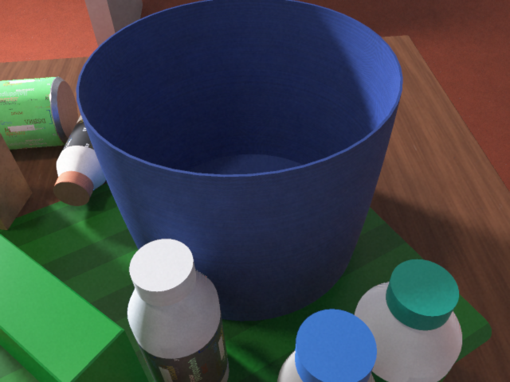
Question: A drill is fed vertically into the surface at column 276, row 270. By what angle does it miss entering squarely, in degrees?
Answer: 87

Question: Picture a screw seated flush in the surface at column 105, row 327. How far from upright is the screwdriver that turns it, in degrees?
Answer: 0

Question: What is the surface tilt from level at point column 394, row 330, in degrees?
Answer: 60

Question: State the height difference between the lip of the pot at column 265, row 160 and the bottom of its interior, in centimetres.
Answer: 15.0

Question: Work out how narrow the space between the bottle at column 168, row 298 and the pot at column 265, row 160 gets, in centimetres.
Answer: 1.0

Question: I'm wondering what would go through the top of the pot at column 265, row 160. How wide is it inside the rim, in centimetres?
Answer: 19.2

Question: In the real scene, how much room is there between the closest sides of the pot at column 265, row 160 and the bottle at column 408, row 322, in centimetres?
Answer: 4.0

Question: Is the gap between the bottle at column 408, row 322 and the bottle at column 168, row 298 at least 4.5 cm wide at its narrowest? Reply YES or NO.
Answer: YES

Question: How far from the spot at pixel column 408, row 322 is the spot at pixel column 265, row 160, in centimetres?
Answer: 26.1

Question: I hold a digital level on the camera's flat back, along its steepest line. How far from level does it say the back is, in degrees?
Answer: 44

